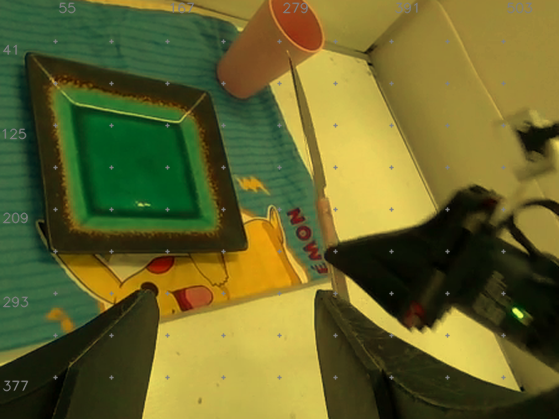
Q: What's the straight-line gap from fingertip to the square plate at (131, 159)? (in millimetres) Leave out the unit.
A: 375
